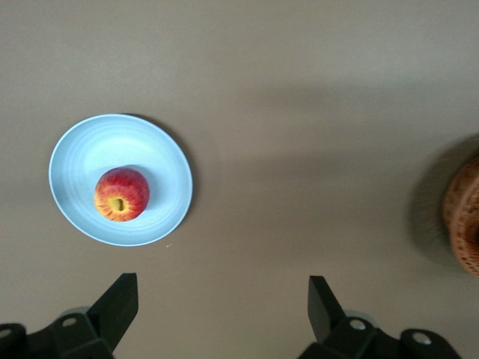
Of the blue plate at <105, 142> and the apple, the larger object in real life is the blue plate.
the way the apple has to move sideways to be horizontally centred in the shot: right.
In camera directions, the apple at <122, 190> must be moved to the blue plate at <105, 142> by 3.9 centimetres to the left, 6.7 centimetres up and 3.7 centimetres forward.
